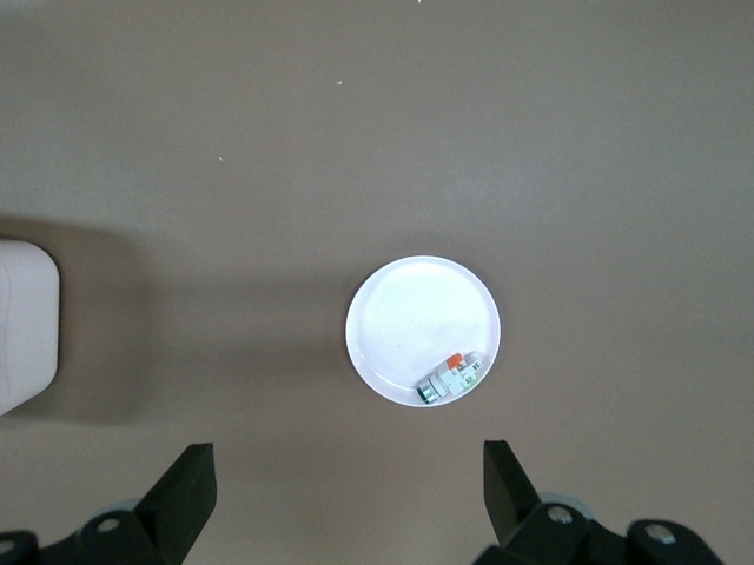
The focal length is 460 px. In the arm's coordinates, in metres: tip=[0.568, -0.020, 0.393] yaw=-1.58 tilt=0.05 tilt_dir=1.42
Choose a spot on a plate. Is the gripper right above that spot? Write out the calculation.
Plate: at (422, 311)
Where the gripper would land: (385, 298)
Offset right in the picture: about 0.045 m
Offset up in the picture: about -0.017 m
Picture right, in the arm's axes = (cos(yaw), sin(yaw)) = (cos(-1.58), sin(-1.58)) = (-0.009, -1.000)
Picture up, in the arm's axes = (-sin(yaw), cos(yaw)) = (1.000, -0.009)
Move = offset right * picture right + offset up * picture up = 0.045 * (-0.009, -1.000) + (-0.017) * (1.000, -0.009) = (-0.017, -0.045) m
New position = tip + move = (0.568, -0.020) + (-0.017, -0.045) = (0.551, -0.065) m
Distance to move = sqrt((-0.017)^2 + (-0.045)^2) = 0.048 m
Lined up (within 0.02 m)? 0.048 >= 0.02, so no
